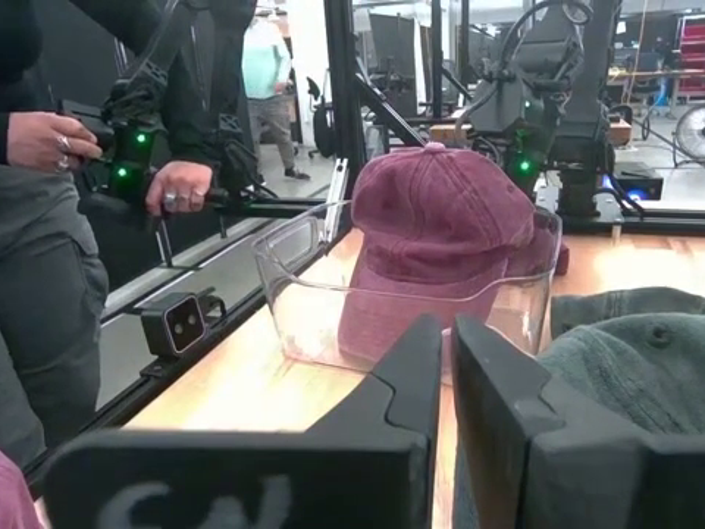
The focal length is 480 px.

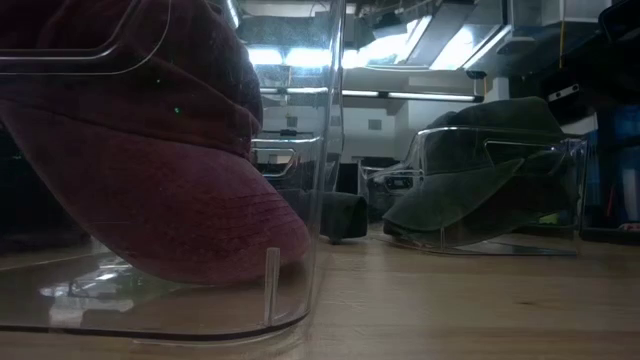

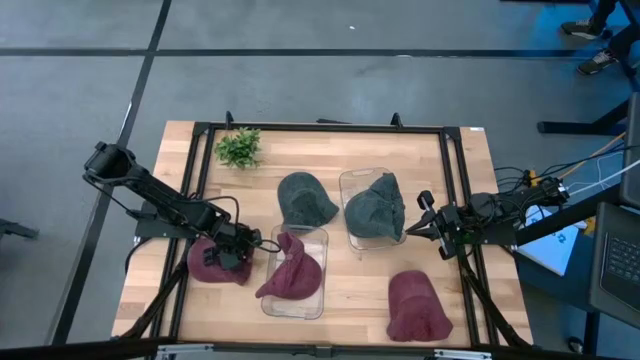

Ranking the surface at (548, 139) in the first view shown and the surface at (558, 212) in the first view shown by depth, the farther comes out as the surface at (558, 212) in the first view shown.
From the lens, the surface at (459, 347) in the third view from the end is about 3.7 inches away.
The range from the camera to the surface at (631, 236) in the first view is 26.5 inches.
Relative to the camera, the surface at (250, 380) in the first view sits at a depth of 17.0 inches.
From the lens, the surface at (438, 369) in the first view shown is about 3.1 inches away.
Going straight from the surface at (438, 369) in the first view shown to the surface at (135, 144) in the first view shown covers 28.4 inches.
